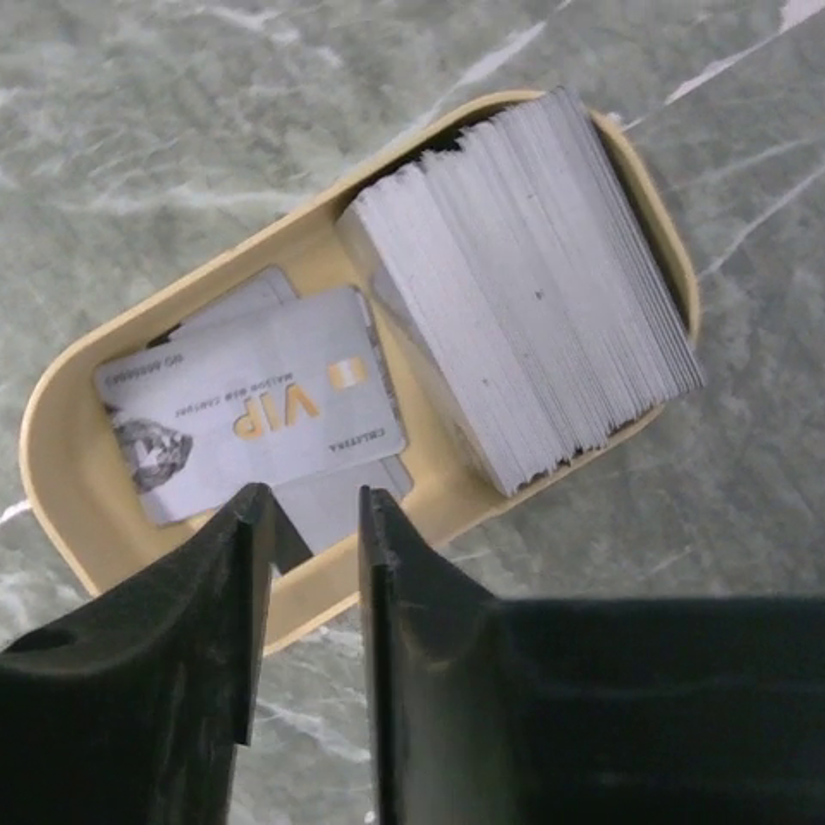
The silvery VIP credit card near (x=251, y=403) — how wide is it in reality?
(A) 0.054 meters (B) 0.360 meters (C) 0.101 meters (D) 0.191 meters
(A) 0.054 meters
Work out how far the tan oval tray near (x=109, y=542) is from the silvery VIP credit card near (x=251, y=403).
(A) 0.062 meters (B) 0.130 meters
(A) 0.062 meters
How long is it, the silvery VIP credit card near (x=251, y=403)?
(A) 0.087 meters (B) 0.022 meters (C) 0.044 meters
(A) 0.087 meters
